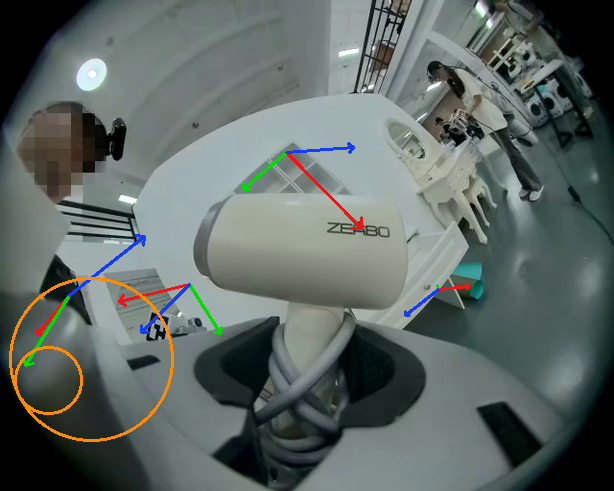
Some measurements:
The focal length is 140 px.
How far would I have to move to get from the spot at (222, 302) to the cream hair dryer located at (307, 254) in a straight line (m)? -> 1.69
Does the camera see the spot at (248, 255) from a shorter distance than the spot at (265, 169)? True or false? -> True
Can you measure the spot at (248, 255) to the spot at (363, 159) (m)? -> 1.66
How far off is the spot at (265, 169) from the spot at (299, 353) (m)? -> 1.42
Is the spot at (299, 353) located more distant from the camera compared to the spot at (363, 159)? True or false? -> False
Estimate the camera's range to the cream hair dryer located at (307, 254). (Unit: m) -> 0.07
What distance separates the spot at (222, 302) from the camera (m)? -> 1.35
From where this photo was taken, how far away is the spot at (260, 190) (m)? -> 1.37
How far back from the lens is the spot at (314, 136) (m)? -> 1.36
